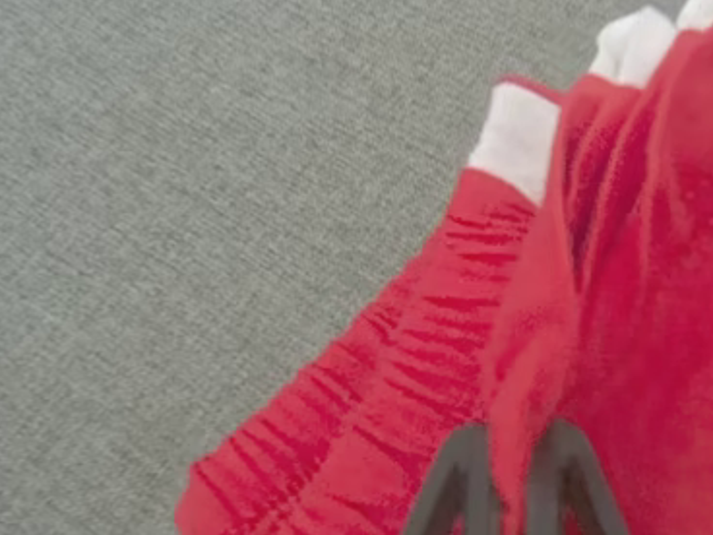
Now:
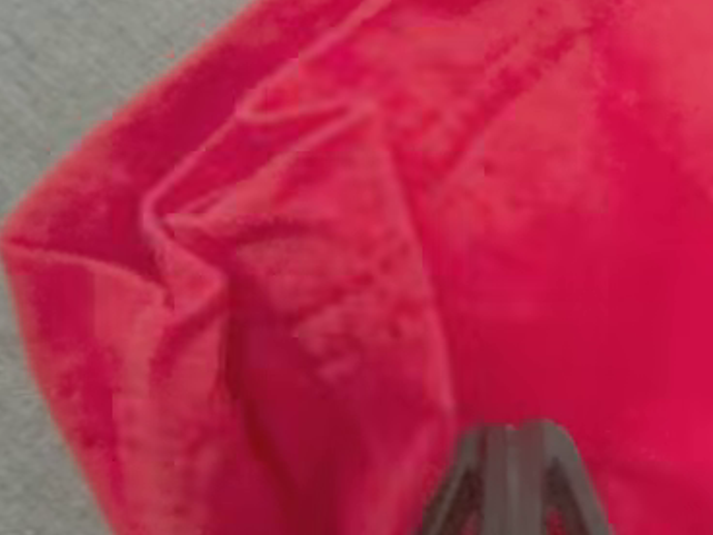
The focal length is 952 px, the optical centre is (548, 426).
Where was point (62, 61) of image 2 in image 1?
out of view
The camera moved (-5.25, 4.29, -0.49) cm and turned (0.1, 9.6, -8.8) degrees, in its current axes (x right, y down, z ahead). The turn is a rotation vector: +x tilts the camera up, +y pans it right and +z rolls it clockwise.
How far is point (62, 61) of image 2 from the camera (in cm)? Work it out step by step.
Match in image 1: out of view, so can't triangulate
Depth by eye ≈ 15.3 cm
